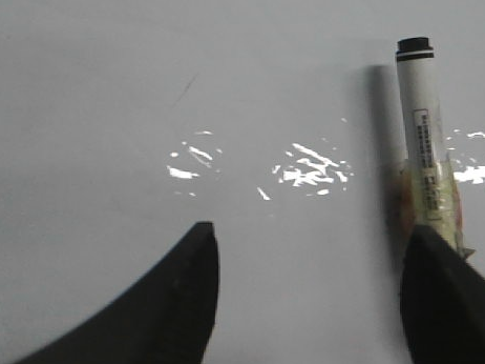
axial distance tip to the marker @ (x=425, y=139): 96mm
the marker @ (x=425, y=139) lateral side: right
